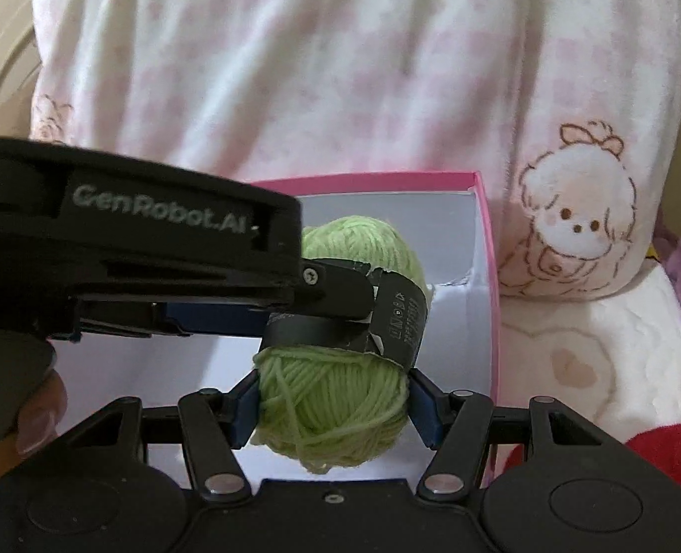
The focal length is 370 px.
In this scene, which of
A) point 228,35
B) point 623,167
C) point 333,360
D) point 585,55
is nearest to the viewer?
point 333,360

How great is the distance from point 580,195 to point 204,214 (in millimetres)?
238

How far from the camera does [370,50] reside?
20.8cm

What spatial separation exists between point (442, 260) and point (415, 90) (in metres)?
0.12

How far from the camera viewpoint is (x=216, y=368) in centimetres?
28.2

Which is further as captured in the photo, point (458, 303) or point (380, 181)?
point (458, 303)

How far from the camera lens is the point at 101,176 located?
51mm

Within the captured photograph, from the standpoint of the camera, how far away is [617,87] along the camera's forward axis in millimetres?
166

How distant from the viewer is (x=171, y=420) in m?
0.08

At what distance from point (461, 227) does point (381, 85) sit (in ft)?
0.35

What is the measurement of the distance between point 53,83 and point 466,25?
35.7 cm

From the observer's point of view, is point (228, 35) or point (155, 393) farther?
point (155, 393)

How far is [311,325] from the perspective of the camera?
118 mm

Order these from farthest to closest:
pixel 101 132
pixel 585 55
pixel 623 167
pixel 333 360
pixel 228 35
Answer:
pixel 101 132, pixel 228 35, pixel 623 167, pixel 585 55, pixel 333 360

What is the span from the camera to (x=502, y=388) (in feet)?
0.74

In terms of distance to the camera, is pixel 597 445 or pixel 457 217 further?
pixel 457 217

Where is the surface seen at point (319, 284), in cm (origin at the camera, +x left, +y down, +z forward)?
(0.6, 0.2, 10.6)

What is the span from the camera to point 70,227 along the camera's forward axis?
0.152 ft

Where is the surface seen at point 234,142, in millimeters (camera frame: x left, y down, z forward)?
(80, -103, 262)

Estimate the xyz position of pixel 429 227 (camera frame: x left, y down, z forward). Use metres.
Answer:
(-0.060, -0.033, 0.242)

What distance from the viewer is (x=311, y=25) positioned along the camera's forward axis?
0.677 feet

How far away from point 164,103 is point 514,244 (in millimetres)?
288
